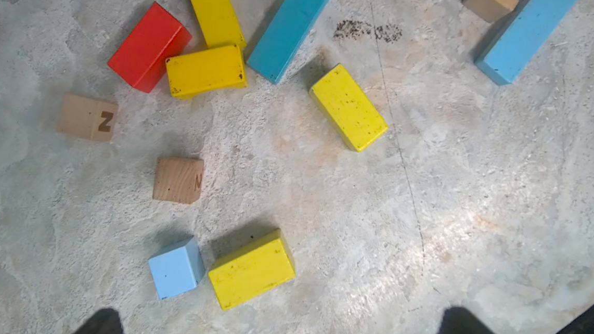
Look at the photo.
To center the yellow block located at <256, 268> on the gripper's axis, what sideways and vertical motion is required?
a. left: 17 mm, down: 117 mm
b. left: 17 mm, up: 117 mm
a
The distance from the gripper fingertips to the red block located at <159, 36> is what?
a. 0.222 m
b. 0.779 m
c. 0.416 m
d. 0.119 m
a
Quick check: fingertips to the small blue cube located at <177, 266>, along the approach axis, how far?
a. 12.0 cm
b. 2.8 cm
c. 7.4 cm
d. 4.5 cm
a
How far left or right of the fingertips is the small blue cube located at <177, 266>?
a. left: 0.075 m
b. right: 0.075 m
a
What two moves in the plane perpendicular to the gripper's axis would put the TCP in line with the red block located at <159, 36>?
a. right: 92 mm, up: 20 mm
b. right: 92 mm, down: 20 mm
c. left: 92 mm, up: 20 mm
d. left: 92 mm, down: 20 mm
c
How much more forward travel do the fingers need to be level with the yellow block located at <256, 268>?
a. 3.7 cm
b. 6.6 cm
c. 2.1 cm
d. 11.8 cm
d
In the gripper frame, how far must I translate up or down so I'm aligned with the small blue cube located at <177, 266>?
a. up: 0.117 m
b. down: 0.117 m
b
